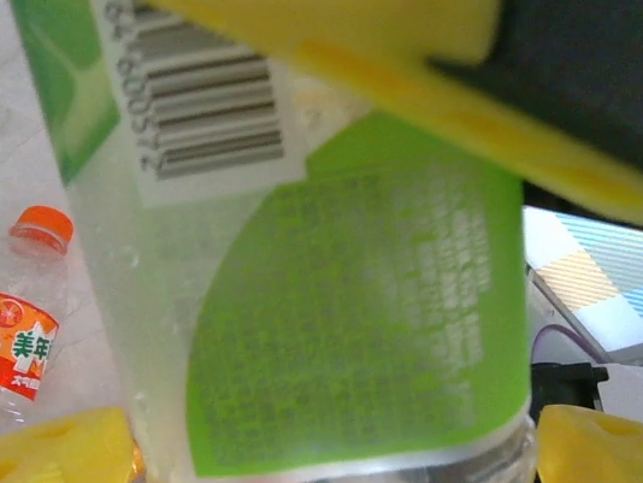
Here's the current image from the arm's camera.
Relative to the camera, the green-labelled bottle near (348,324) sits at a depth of 2.2 inches.
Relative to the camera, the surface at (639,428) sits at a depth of 3.0 inches.
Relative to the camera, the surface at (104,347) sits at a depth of 11.9 inches.
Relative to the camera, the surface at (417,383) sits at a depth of 2.3 inches.
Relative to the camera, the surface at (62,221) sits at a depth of 11.4 inches.
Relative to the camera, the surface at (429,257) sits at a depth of 2.1 inches.
